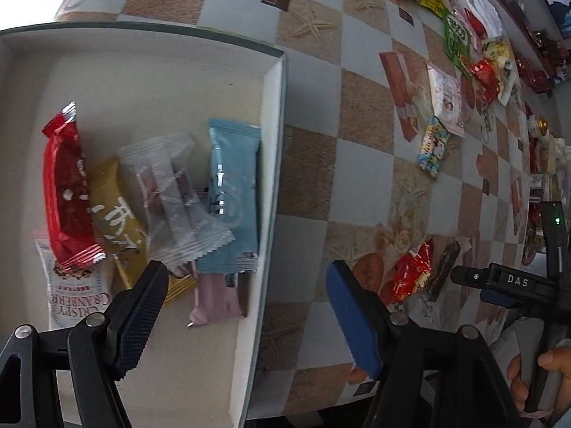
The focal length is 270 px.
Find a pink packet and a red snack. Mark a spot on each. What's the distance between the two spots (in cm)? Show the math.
Pink packet: pixel (216, 298), depth ≈ 16.4 cm
Red snack: pixel (411, 274), depth ≈ 20.5 cm
Gap across the image ≈ 16.9 cm
Depth gap = 20.5 - 16.4 = 4.1 cm
Total distance = √(gap across the image² + depth gap²) = √(16.9² + 4.1²) = 17.4 cm
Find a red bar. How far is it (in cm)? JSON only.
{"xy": [66, 195], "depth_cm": 12.4}
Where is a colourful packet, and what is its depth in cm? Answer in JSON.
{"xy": [433, 151], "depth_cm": 22.3}
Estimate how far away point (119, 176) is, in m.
0.155
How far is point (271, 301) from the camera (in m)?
0.196
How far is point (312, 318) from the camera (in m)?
0.204
